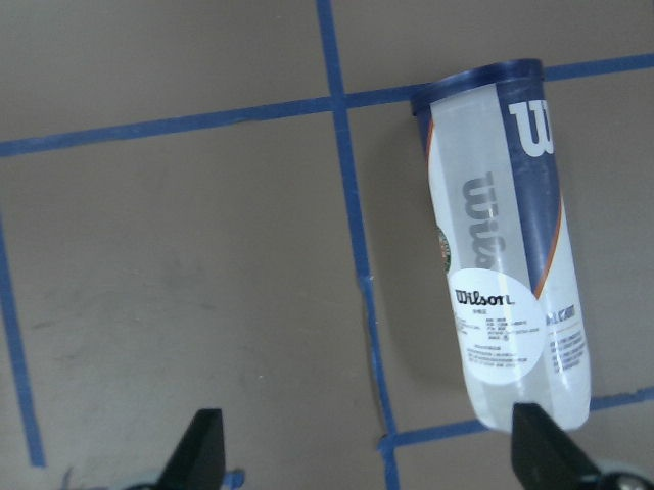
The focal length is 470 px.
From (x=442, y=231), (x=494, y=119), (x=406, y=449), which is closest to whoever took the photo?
(x=494, y=119)

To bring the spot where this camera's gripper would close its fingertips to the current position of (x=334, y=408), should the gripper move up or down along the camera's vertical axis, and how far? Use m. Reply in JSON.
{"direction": "down", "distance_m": 0.056}

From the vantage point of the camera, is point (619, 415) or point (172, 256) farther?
point (619, 415)

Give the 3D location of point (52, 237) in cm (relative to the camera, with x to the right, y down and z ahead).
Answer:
(-18.4, -0.6, 31.6)

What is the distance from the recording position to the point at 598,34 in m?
0.33

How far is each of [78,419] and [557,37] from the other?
16.63 inches

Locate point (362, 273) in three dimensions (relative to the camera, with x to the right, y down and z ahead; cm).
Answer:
(2.4, 1.8, 33.0)

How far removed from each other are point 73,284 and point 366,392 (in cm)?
21.3

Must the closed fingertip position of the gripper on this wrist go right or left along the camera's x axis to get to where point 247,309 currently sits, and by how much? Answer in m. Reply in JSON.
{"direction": "left", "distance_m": 0.068}

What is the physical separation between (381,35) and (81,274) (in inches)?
10.20

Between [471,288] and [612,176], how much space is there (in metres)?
0.15

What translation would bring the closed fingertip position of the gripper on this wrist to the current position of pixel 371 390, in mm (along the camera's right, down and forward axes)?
(18, 44, 174)

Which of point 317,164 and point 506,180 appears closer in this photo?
point 506,180

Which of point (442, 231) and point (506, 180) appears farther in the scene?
point (442, 231)

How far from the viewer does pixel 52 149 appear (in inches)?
12.33

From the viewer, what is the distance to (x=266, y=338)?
0.33 m

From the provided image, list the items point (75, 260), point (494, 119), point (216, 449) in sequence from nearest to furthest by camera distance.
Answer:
point (216, 449) → point (494, 119) → point (75, 260)

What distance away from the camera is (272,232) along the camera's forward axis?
1.064 feet

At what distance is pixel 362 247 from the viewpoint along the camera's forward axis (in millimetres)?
329

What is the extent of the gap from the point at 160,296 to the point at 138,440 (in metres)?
0.10

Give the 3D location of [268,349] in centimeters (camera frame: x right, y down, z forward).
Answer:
(-4.2, 7.1, 32.8)

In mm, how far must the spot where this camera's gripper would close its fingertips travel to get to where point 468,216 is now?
157

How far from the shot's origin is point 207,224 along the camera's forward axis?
1.055ft

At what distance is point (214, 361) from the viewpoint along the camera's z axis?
0.33 m

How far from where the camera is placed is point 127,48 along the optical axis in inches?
12.29

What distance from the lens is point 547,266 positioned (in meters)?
0.27

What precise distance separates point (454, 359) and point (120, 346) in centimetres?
23.2
